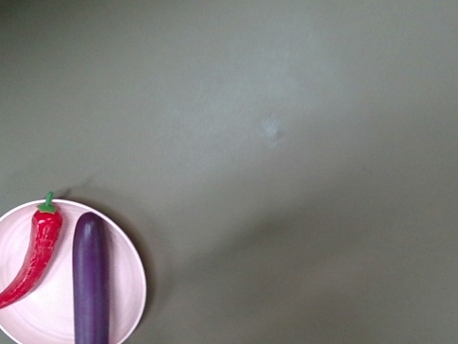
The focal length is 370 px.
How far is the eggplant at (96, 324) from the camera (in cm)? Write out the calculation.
Physical size ≈ 3.6 cm
Opposite edges: (75, 324), (109, 324)
Size in the image = 109 - 75 = 34 px
Depth = focal length · physical size / size in the image = 370 · 3.6 / 34 = 39.2 cm
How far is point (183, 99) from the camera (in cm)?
39.7
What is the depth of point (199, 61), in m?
0.388
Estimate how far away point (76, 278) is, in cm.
40.3
